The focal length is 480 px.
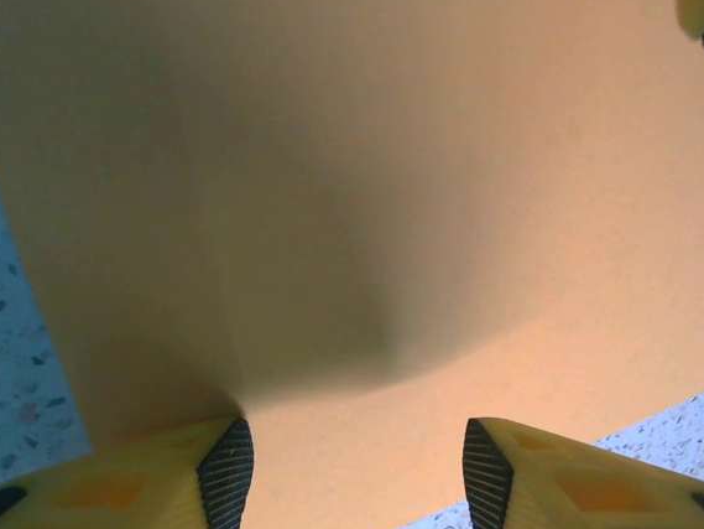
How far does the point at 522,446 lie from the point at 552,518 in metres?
0.019

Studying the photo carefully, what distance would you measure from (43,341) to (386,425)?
0.226ft

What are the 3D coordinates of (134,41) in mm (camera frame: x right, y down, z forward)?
(-29, -29, 63)

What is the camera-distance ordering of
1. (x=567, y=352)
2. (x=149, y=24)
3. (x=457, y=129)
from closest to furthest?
(x=149, y=24)
(x=457, y=129)
(x=567, y=352)

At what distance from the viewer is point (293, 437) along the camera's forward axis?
0.319ft

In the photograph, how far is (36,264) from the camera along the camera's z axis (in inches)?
2.67

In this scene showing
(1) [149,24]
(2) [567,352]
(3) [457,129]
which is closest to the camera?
(1) [149,24]

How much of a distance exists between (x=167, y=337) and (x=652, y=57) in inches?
4.33

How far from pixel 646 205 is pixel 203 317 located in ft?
0.342

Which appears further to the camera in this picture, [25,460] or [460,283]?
[460,283]

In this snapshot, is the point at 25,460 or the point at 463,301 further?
the point at 463,301

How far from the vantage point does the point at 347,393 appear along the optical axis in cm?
9.9

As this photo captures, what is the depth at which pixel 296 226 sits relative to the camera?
82 millimetres

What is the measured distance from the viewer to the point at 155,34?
0.064m

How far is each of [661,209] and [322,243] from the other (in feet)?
0.290

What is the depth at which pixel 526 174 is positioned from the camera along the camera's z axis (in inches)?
3.83

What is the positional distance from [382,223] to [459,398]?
50mm

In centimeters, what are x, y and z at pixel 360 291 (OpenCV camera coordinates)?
(0.2, 0.5, 9.2)

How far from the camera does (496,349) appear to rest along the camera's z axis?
0.369ft

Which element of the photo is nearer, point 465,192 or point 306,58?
point 306,58

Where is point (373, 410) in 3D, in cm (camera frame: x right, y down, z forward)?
(0.4, 3.1, 10.4)

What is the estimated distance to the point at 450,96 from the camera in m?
0.084

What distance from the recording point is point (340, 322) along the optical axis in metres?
0.092
